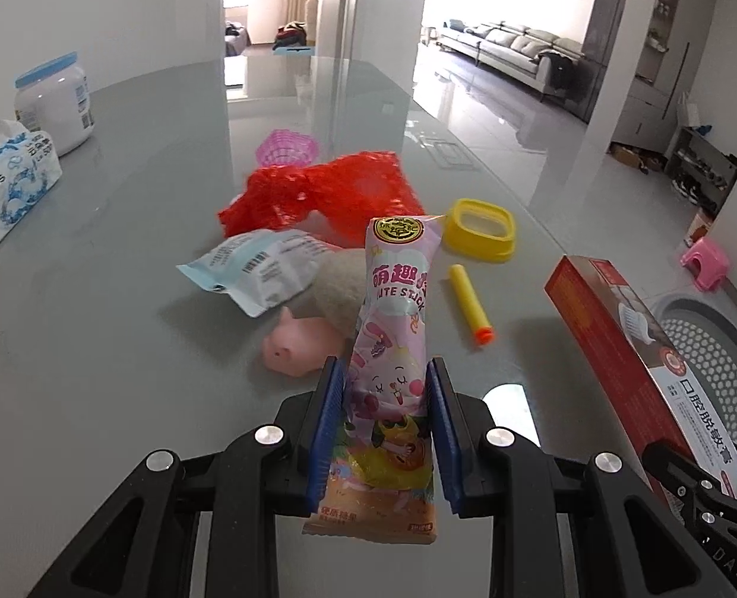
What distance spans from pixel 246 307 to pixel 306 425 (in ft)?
0.45

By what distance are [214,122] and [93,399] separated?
458 mm

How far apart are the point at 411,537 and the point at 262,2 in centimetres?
626.2

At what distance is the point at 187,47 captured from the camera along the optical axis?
1.50 metres

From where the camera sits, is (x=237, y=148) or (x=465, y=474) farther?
(x=237, y=148)

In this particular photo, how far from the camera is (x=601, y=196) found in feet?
6.91

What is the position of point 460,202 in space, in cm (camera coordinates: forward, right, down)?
(33.8, 8.9, -9.4)

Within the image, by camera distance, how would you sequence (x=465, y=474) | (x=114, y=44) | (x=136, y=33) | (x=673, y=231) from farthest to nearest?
(x=673, y=231) > (x=136, y=33) > (x=114, y=44) > (x=465, y=474)

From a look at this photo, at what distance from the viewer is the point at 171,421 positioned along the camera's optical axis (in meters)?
0.19

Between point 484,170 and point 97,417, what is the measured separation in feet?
1.60

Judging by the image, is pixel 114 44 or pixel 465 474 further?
pixel 114 44

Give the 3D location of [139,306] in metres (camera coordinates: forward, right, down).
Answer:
(0.242, -0.177, 0.008)

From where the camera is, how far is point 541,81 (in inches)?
138.14

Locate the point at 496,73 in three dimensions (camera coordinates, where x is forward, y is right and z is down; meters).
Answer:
(4.443, 1.901, -3.362)

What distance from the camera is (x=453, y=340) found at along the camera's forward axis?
0.25 m

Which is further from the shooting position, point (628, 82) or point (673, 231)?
point (628, 82)

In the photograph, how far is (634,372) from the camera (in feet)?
0.53

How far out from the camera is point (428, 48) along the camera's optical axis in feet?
16.64

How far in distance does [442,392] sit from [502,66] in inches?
213.99

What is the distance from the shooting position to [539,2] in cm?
353.1

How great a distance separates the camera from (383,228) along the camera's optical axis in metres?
0.14

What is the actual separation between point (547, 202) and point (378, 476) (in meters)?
2.21

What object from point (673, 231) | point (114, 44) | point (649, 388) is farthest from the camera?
point (673, 231)
